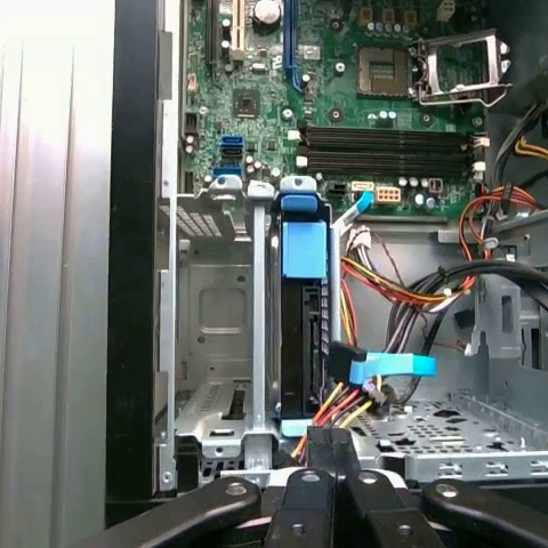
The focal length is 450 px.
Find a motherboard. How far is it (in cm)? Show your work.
Pixel: (312, 88)
Endpoints: (185, 109), (484, 109)
Size in the image = 484 - 185 = 299 px
True size ~ 24.1 cm
Distance = focal length * true size / size in the image = 450 * 24.1 / 299 = 36.3 cm
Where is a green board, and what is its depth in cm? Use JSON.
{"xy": [215, 91], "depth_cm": 35.3}
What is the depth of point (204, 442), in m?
0.206
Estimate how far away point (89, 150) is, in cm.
36.2
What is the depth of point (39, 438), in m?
0.347
